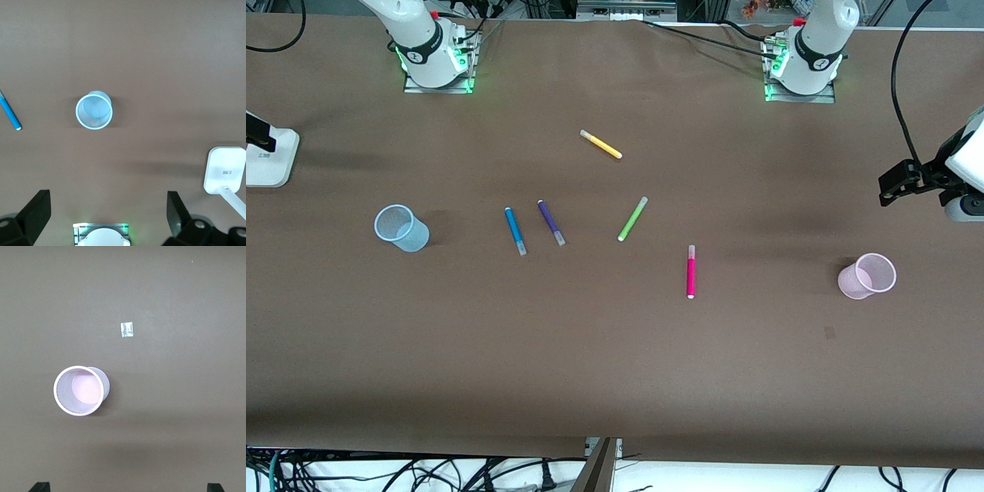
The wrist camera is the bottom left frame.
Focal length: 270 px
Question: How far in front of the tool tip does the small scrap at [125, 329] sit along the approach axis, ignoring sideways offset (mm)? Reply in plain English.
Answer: The remaining forward travel before the fingers are even with the small scrap at [125, 329] is 394 millimeters.

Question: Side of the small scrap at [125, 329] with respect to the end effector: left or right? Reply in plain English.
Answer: With respect to the fingers, the small scrap at [125, 329] is located on the left.

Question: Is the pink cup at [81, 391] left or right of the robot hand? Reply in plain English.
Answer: Horizontally, the pink cup at [81, 391] is offset from the gripper to the left.

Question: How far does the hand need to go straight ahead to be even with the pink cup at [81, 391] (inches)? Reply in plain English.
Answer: Measured along the approach axis, the fingertips are short of the pink cup at [81, 391] by 15.2 inches.

